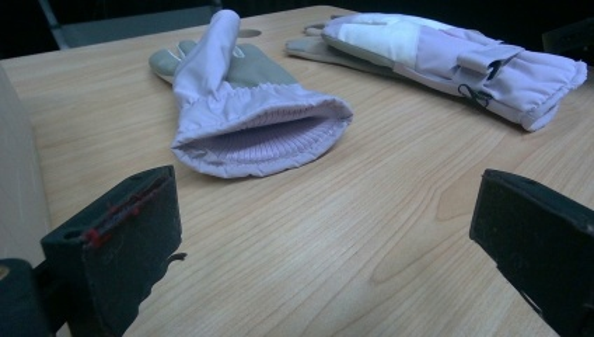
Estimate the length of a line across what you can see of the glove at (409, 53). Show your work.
Real span ≈ 22.7 cm
Opposite edges: (324, 29), (560, 97)
Apparent span = √((560 − 324)² + (97 − 29)²) = 246 px
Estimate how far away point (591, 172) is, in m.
0.21
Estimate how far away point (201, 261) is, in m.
0.15
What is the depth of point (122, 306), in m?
0.06
